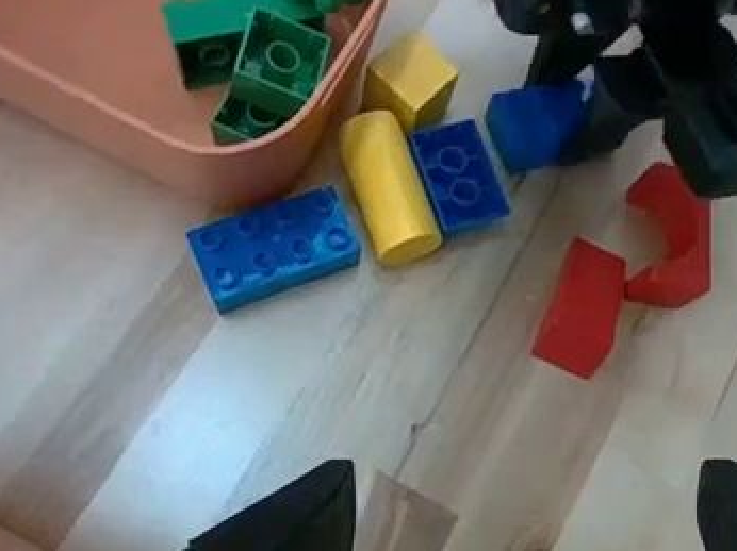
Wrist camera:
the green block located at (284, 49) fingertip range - 23.5 cm.
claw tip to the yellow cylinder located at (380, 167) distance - 21.5 cm.
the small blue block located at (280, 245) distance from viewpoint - 28.3 cm.
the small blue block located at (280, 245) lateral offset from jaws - 8.6 cm to the left.
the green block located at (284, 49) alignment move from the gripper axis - 8.3 cm to the left, then 8.1 cm up.
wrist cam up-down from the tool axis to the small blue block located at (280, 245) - 0.6 cm up.
